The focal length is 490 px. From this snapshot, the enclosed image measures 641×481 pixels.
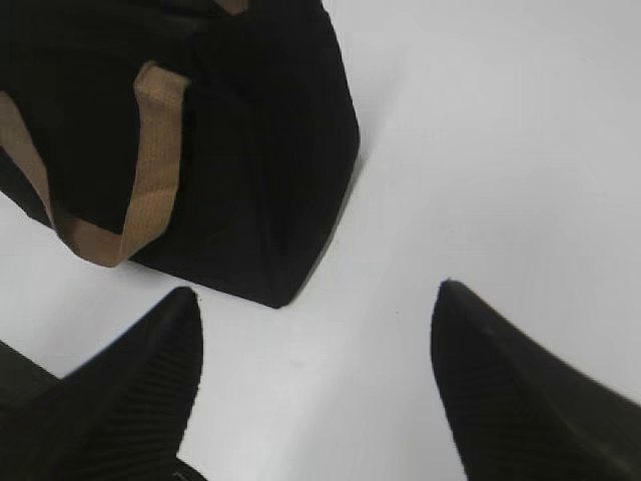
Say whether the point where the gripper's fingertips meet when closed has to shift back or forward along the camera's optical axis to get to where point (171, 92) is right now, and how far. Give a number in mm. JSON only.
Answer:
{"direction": "forward", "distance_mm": 99}

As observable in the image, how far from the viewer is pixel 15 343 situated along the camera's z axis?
14.83 inches

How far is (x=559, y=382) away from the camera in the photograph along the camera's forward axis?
7.8 cm

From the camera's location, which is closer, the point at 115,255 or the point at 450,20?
the point at 115,255

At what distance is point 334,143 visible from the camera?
1.065 ft

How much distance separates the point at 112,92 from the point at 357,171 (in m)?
0.230

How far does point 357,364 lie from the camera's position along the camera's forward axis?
14.25 inches

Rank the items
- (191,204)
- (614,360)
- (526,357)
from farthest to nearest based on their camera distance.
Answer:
1. (614,360)
2. (191,204)
3. (526,357)

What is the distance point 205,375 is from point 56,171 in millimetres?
173

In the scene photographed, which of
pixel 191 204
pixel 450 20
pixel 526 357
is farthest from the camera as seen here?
pixel 450 20

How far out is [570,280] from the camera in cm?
38.4

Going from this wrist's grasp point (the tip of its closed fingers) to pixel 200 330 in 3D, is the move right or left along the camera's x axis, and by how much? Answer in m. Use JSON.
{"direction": "left", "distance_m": 0.028}

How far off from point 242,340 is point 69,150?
178 millimetres

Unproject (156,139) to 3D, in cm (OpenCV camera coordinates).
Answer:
(-8.0, -4.0, 23.9)

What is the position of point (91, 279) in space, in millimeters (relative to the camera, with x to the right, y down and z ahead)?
(-185, 46, 397)

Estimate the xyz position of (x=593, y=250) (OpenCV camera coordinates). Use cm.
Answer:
(21.5, 2.2, 39.4)

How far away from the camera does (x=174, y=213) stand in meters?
0.289

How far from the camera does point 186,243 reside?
313mm

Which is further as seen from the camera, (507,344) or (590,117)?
(590,117)

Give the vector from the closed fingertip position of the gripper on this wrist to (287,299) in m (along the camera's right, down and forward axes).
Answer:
(-0.025, 0.032, 0.242)

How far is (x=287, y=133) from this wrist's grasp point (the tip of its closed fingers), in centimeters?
16.2

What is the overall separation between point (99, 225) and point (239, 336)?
0.128 meters

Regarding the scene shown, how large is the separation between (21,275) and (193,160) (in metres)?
0.245

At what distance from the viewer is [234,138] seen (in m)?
0.234

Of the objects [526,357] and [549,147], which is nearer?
[526,357]

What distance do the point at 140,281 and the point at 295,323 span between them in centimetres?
13.0

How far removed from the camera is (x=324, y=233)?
372mm
